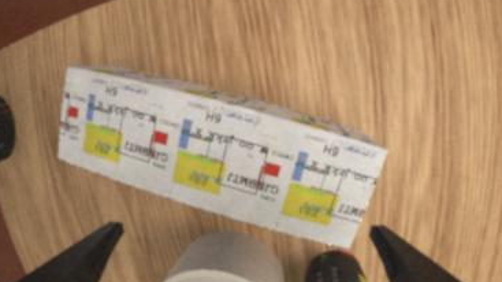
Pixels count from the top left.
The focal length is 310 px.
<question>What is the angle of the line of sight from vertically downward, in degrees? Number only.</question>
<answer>13</answer>
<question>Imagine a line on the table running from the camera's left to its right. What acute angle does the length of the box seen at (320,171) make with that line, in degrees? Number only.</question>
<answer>15</answer>
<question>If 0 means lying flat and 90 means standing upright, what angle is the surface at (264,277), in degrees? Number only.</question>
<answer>89</answer>
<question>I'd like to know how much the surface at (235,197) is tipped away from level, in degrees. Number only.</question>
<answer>0</answer>
